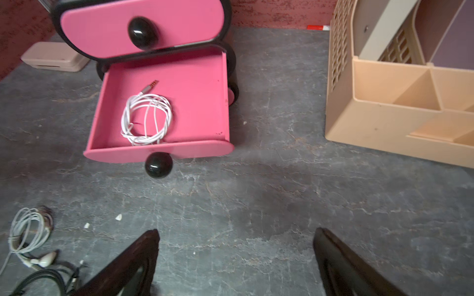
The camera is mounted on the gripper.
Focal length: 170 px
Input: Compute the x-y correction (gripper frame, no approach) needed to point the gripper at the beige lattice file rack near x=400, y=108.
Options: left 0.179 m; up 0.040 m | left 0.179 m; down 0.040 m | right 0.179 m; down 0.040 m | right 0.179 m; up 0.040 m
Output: right 0.179 m; up 0.040 m
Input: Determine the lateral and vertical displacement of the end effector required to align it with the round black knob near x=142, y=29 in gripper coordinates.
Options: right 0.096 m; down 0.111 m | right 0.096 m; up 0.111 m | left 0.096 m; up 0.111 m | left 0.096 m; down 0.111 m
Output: left 0.096 m; up 0.111 m
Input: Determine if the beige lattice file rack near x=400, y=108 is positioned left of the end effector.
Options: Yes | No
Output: No
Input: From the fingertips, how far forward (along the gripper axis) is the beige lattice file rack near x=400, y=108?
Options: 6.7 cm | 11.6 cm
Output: 11.6 cm
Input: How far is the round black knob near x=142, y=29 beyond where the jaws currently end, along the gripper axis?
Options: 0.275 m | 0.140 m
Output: 0.140 m
